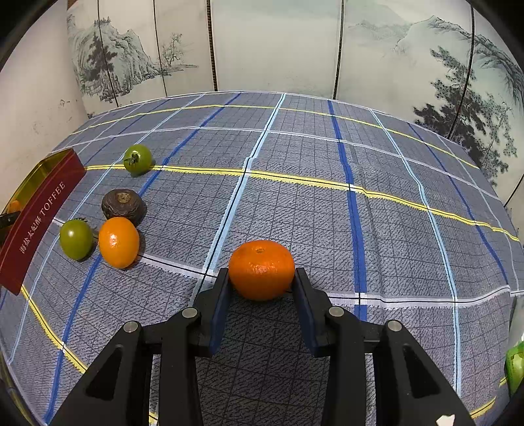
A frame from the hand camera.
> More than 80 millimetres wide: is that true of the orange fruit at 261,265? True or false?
False.
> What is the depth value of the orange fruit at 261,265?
Roughly 10.3 centimetres.
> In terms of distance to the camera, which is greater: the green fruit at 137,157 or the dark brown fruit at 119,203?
The green fruit.
